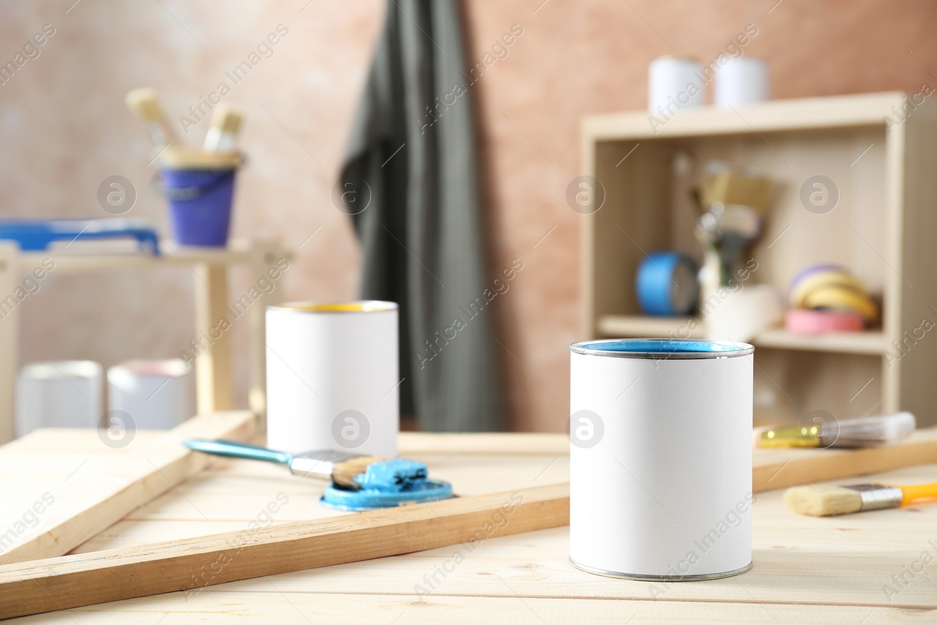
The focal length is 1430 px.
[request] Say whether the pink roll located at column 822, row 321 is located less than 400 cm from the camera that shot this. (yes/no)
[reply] Yes.
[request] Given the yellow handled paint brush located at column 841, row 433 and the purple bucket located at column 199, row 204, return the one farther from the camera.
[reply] The purple bucket is the more distant one.
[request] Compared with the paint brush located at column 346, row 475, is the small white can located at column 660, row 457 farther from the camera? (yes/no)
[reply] No.
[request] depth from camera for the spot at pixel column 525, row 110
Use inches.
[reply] Around 84.1 in.
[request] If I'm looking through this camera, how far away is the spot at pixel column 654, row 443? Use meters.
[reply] It's roughly 0.876 m from the lens.
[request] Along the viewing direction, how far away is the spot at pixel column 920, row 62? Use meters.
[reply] Roughly 1.798 m.
